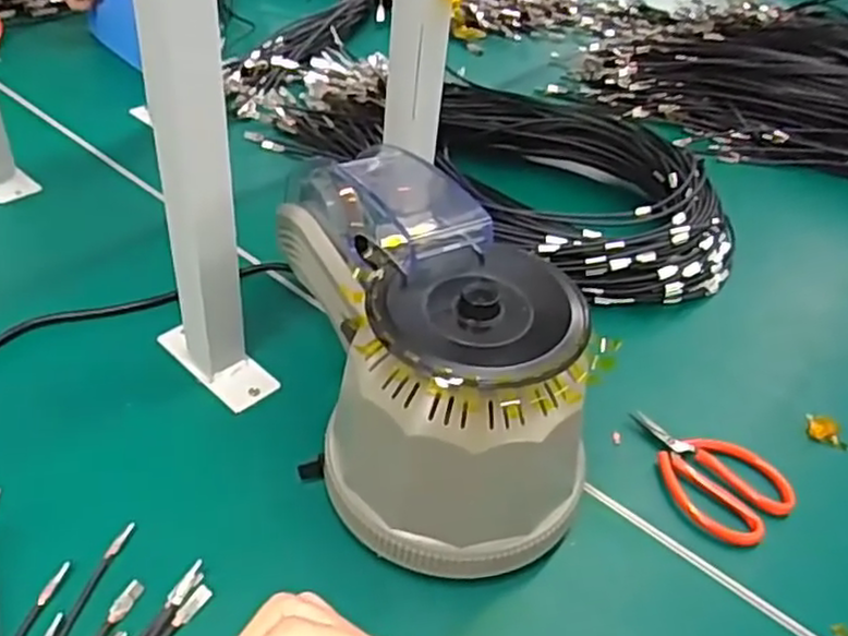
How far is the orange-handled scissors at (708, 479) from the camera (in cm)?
50.3
